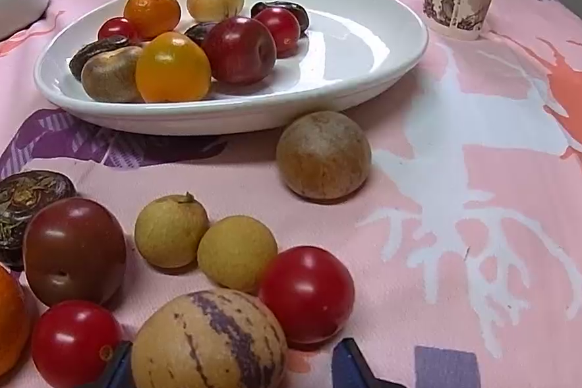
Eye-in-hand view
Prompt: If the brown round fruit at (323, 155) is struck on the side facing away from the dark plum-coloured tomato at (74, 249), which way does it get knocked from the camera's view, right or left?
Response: left

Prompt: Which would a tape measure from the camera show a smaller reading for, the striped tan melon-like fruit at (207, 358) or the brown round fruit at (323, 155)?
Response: the striped tan melon-like fruit

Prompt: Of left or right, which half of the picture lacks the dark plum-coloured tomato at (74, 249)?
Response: right

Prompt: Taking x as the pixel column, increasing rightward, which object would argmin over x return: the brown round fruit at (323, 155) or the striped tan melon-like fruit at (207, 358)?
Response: the striped tan melon-like fruit

